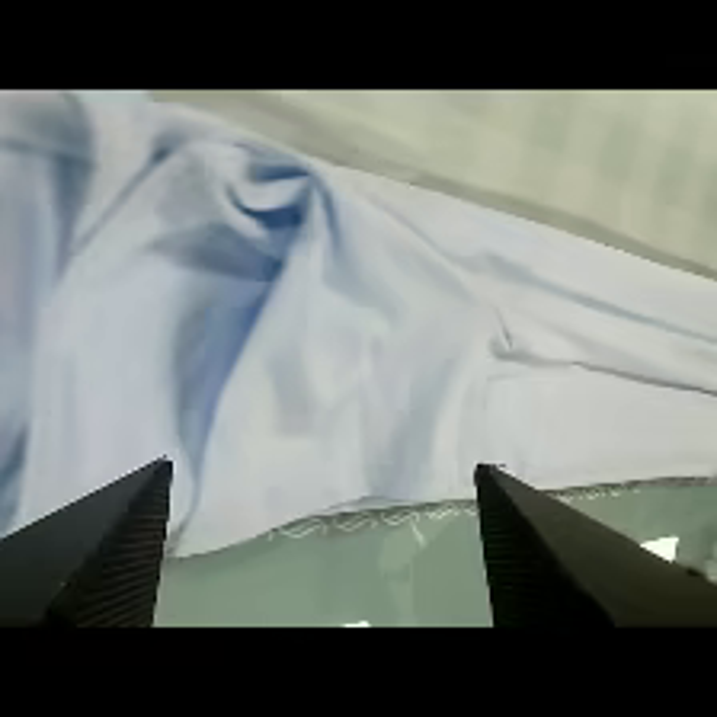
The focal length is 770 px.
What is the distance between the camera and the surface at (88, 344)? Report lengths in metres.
0.288 m
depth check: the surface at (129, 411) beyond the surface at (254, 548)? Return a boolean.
false
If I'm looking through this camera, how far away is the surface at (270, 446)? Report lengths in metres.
0.359 m
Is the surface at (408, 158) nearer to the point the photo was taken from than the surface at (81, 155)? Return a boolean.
false
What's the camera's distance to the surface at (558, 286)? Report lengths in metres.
0.471 m
